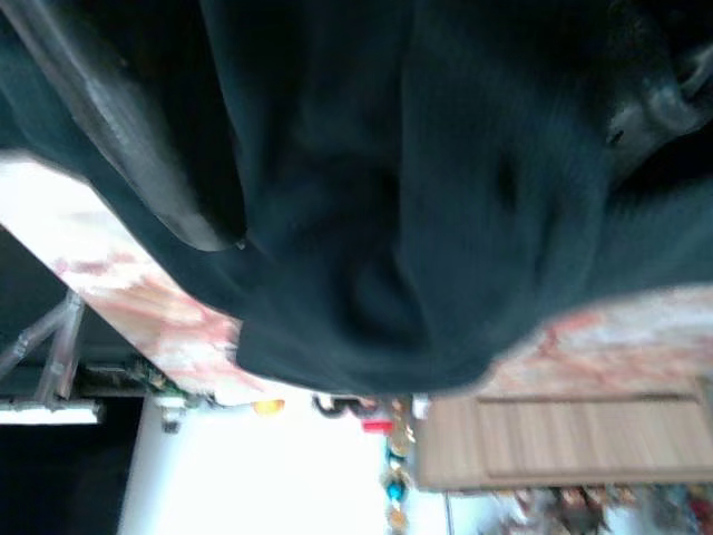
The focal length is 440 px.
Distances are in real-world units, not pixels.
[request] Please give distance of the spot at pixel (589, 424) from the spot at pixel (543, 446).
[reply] 11.7 centimeters
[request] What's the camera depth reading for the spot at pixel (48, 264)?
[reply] 39.2 centimeters
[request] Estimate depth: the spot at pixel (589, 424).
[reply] 97.1 centimeters
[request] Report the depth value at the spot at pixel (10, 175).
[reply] 26.6 centimeters
